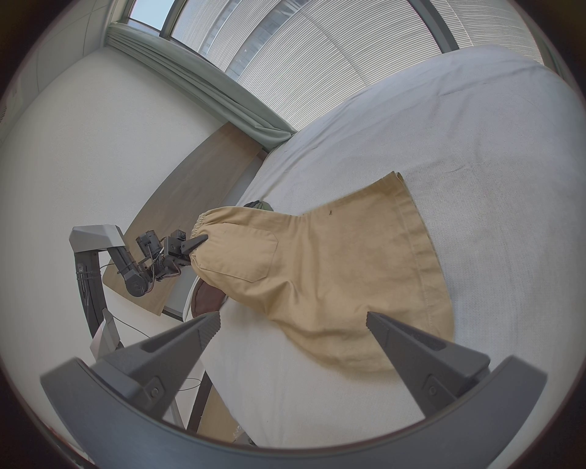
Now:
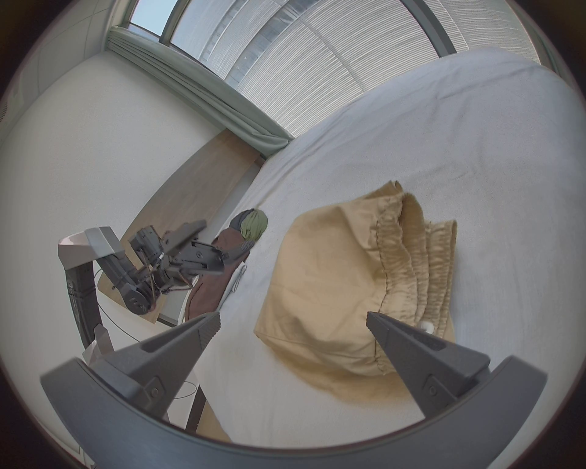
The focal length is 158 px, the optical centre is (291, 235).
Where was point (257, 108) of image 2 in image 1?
[260, 102]
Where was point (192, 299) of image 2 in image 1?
[198, 290]
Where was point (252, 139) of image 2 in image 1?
[254, 132]
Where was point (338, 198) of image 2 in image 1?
[342, 189]
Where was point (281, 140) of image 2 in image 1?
[284, 133]
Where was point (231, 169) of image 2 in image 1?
[233, 162]
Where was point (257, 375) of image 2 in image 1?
[266, 357]
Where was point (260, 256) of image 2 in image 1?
hidden
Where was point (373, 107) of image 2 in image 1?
[376, 101]
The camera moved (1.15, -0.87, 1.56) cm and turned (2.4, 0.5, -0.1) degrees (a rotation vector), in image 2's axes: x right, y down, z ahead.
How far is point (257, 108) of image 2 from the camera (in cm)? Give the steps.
In image 1: (260, 102)
Lens distortion: too large to triangulate
Depth: about 99.2 cm
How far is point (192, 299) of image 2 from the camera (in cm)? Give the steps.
In image 1: (198, 290)
Lens distortion: too large to triangulate
Depth: about 49.3 cm
